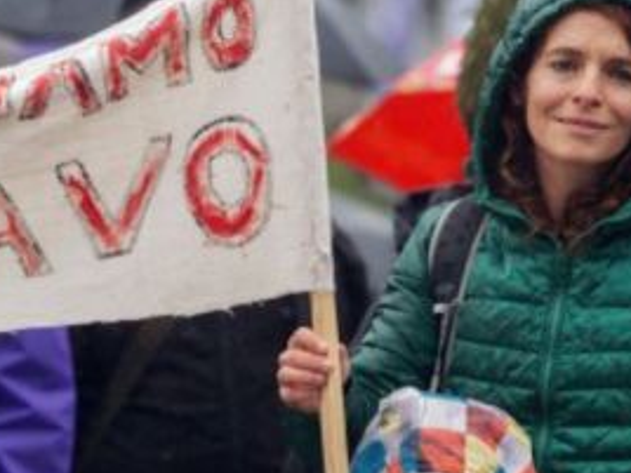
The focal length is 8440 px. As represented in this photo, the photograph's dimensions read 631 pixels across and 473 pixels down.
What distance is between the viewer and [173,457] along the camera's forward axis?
1838 centimetres

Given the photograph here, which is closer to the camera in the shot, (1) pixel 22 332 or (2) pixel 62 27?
(1) pixel 22 332

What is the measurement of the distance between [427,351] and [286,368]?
41.6 inches

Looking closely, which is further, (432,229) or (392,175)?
(392,175)

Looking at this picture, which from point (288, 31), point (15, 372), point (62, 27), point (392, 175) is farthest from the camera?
point (62, 27)

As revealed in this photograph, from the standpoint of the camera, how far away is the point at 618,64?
1499cm

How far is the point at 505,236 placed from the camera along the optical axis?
14851 mm

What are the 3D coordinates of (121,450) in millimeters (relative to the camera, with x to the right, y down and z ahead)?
(-425, 469, 18461)

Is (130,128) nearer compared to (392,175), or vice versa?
(130,128)

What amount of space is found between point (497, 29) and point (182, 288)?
9.12 feet

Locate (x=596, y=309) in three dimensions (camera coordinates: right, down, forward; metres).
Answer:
(0.49, 0.13, 14.60)

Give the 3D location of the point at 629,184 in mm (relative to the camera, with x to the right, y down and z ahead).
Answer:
(554, -91, 14886)

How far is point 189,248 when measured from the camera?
14194 mm

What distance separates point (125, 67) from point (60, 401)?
2649mm

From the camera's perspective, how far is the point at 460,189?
51.9ft

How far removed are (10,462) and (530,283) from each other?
2.20 m

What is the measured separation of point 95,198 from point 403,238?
2323 mm

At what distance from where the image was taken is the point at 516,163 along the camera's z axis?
15.1 meters

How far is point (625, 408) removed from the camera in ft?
47.7

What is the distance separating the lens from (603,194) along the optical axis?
48.9 ft

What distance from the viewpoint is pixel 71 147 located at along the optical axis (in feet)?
46.8

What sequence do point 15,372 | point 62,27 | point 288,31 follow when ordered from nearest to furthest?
point 288,31
point 15,372
point 62,27

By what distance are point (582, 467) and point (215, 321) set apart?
158 inches
